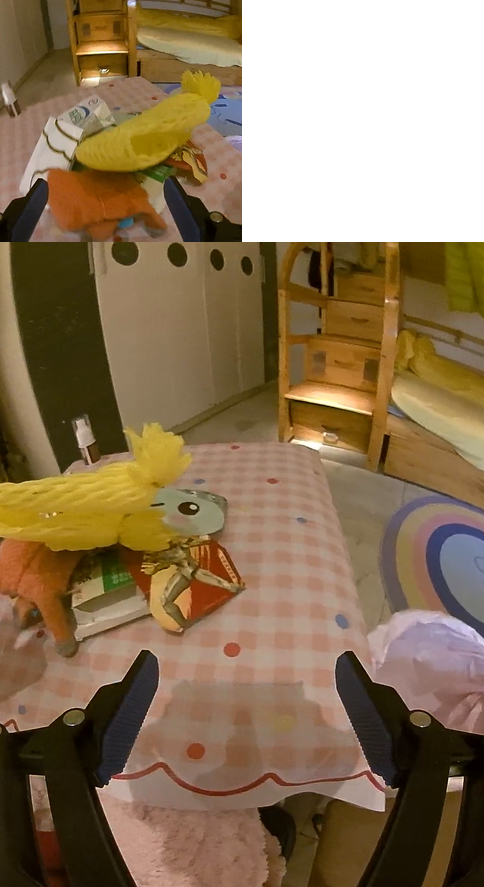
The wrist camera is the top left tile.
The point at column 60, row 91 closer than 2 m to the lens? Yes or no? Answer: Yes.
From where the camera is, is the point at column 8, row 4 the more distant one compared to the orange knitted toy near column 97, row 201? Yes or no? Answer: Yes.
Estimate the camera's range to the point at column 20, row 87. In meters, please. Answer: 1.54 m.
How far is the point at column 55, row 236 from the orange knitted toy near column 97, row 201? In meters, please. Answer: 0.08 m.
